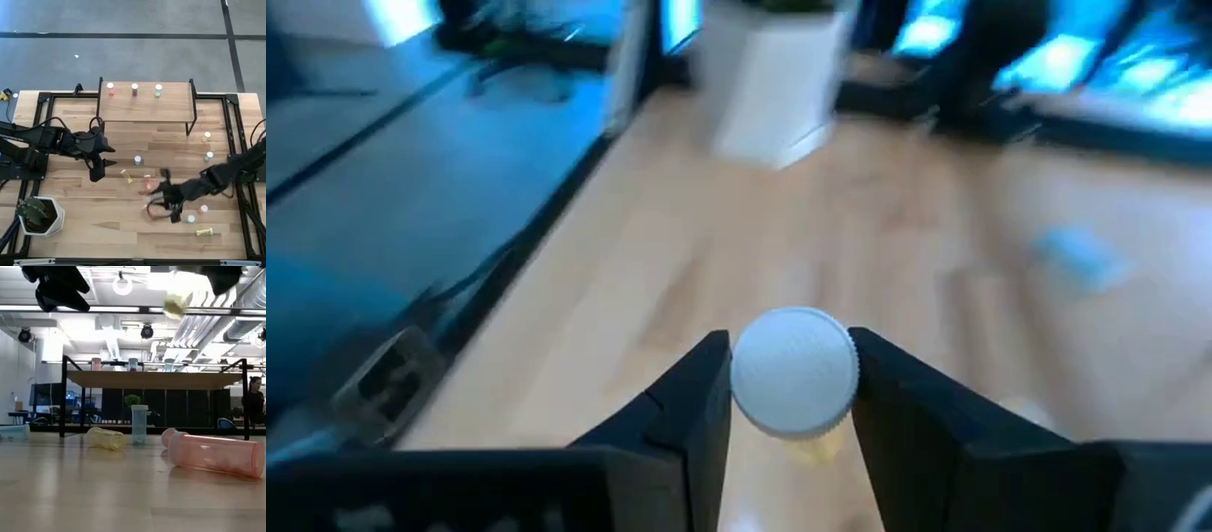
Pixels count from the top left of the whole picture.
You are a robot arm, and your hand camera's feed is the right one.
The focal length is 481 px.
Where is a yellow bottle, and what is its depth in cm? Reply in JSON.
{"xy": [797, 373], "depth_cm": 9.5}
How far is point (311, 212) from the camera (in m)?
1.467
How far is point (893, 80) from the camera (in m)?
0.595
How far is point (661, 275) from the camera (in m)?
0.358
